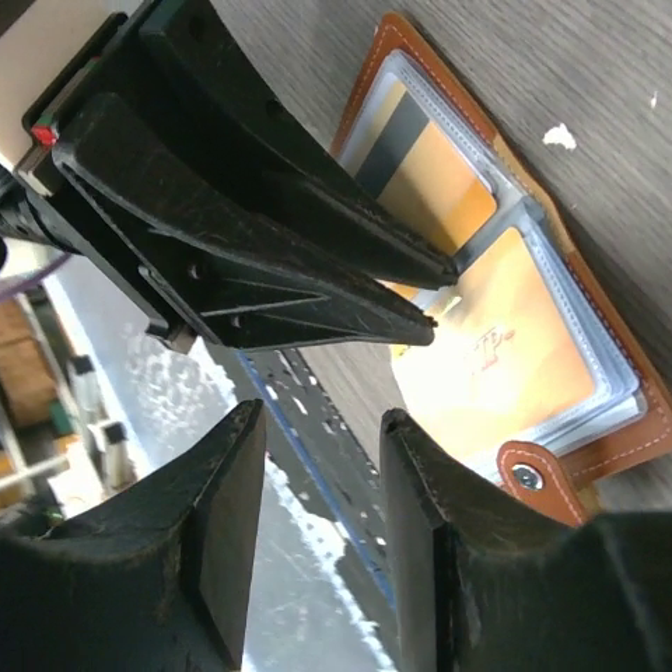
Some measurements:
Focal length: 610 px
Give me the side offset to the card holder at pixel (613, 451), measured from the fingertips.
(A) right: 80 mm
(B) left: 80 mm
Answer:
(A) right: 80 mm
